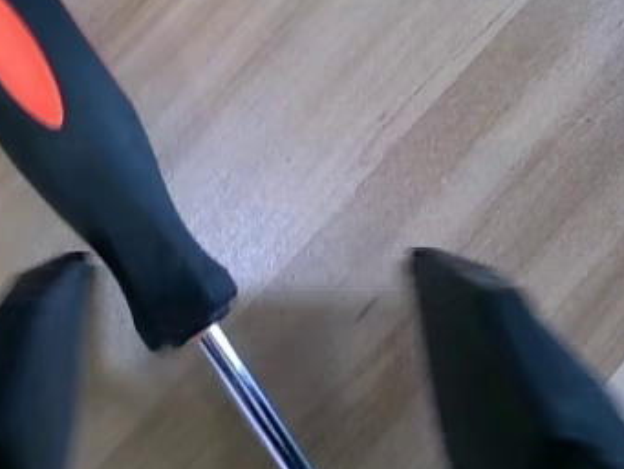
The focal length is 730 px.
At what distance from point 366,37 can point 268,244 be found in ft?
0.145

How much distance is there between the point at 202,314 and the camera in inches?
4.69

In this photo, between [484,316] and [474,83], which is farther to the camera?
[474,83]

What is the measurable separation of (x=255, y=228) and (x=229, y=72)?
0.100ft

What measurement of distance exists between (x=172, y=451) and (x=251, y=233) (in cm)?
4.2

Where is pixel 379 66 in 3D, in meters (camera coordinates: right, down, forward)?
(0.012, -0.032, 0.139)

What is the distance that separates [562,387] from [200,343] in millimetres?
64

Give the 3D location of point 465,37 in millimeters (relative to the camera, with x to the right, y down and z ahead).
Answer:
(29, -37, 142)

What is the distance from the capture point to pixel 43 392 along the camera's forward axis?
0.292 ft

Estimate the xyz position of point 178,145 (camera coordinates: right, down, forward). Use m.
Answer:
(-0.025, -0.017, 0.134)

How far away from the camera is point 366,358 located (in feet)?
0.431

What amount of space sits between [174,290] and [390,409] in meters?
0.044

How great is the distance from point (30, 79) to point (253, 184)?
44mm

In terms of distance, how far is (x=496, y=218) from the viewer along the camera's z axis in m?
0.137

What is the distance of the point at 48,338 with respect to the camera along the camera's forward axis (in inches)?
3.67

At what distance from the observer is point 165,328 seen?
4.67 inches

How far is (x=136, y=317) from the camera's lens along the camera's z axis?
120 millimetres

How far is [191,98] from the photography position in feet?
0.444

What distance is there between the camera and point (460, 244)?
13.5 cm

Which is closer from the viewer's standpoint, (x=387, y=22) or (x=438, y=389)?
(x=438, y=389)

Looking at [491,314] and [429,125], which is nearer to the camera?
[491,314]
